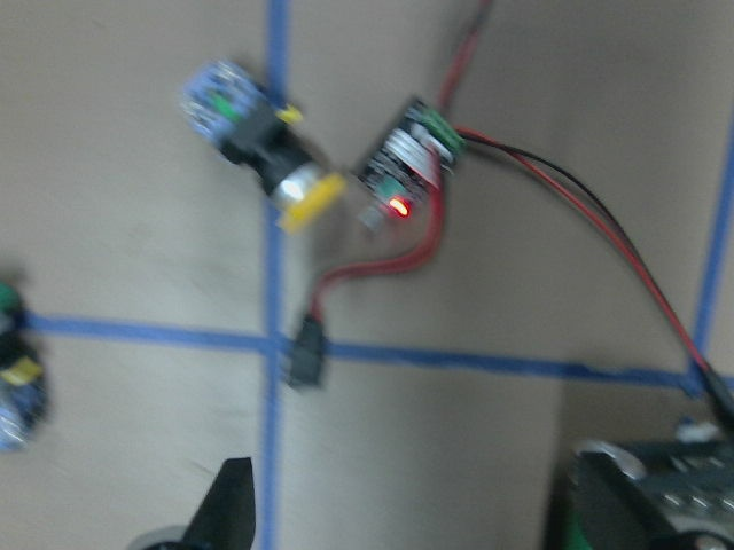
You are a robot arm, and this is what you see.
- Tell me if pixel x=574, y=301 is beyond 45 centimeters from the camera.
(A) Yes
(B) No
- (B)
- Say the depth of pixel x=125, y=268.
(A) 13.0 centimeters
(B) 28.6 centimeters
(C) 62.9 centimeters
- (B)
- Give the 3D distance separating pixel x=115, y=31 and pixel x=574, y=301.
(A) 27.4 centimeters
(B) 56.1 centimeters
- (A)
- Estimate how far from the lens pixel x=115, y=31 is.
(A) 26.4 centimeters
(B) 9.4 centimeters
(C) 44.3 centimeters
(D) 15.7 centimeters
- (A)
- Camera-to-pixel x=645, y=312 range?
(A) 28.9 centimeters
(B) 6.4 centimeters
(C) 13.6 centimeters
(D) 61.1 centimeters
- (A)
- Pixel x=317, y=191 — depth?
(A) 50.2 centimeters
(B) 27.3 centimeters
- (B)
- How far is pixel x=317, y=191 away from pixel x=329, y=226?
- 1.9 centimeters.
